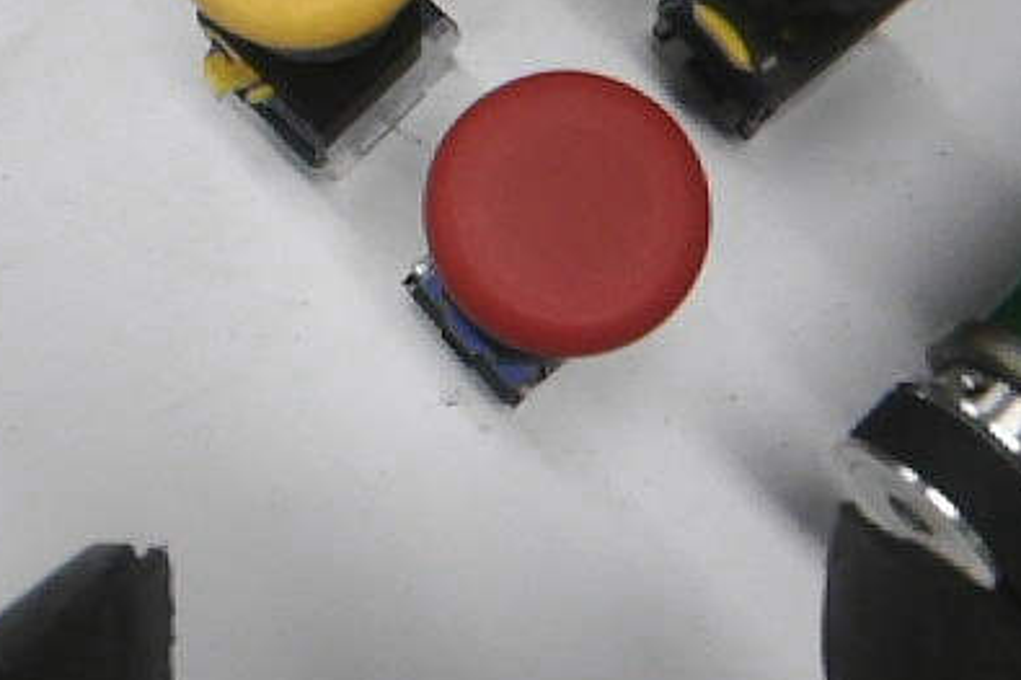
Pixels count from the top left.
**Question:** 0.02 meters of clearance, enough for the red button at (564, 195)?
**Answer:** no

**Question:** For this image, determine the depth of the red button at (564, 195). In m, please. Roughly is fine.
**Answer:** 0.17 meters

